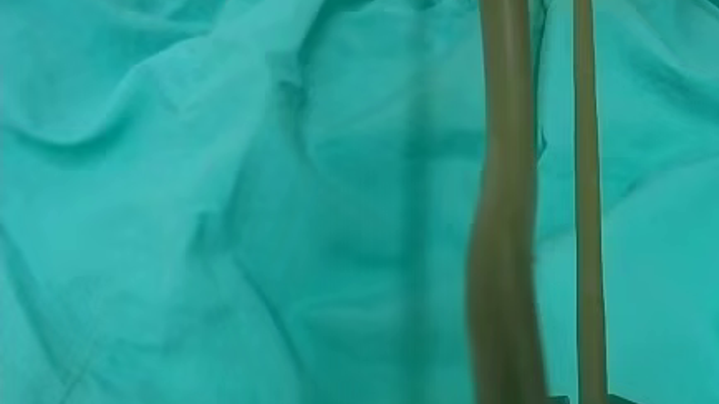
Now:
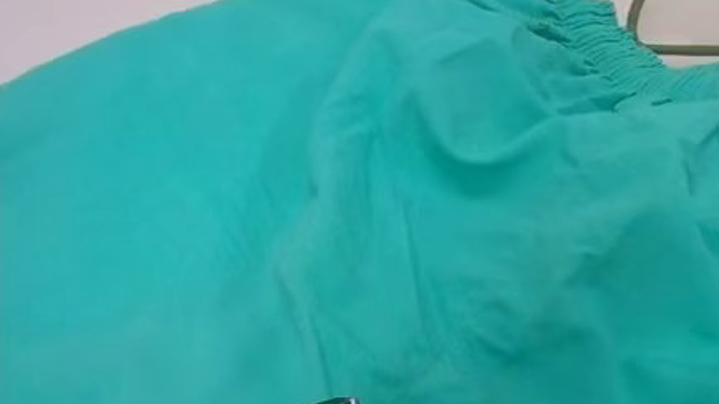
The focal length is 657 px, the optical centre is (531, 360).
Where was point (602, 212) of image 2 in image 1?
[212, 159]
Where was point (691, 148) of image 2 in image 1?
[297, 48]
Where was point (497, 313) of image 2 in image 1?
[130, 311]
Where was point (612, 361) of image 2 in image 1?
[266, 324]
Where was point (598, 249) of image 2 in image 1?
[221, 202]
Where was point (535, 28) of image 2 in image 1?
out of view
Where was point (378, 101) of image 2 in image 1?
out of view
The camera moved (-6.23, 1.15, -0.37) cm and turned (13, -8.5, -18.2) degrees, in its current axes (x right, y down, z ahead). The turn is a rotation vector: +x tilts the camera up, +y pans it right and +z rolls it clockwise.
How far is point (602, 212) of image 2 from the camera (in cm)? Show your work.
Match in image 1: (212, 159)
Lens distortion: small
With the camera's turn undone = (212, 159) rotated by (-13, 8.5, 18.2) degrees = (384, 253)
Shift in x = 384 - 602 = -218 px
Pixels from centre = 384 - 531 = -147 px
Depth = (focal length * move right - pixels from centre * move ahead) / shift = (657 * (-6.23) - (-147) * (-0.37)) / (-218) = (-4093.11 - 54.39) / (-218) = -4147.5 / (-218) = 19.0 cm
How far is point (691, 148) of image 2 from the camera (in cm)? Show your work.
Match in image 1: (297, 48)
Lens distortion: small
With the camera's turn undone = (297, 48) rotated by (-13, 8.5, 18.2) degrees = (489, 184)
Shift in x = 489 - 691 = -202 px
Pixels from centre = 489 - 531 = -42 px
Depth = (focal length * move right - pixels from centre * move ahead) / shift = (657 * (-6.23) - (-42) * (-0.37)) / (-202) = (-4093.11 - 15.54) / (-202) = -4108.65 / (-202) = 20.3 cm
